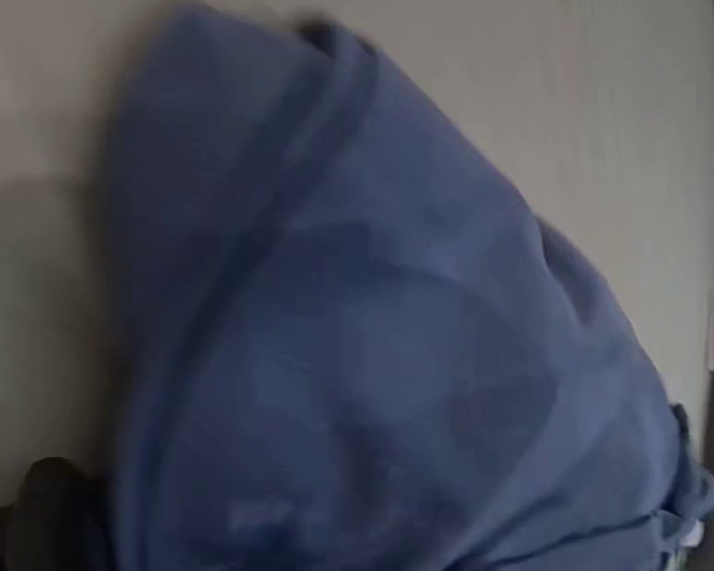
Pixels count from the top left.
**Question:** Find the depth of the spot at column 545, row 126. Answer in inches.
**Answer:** ~8.0 inches

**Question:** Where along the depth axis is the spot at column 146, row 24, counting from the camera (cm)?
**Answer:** ~7.9 centimeters

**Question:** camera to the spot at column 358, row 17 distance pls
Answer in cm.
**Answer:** ~11.5 centimeters

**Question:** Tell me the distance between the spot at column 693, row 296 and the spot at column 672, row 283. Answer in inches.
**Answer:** ~8.5 inches

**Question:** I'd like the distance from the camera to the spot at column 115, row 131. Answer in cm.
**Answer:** ~7.8 centimeters

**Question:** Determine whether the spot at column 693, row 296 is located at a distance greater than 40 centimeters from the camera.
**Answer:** Yes

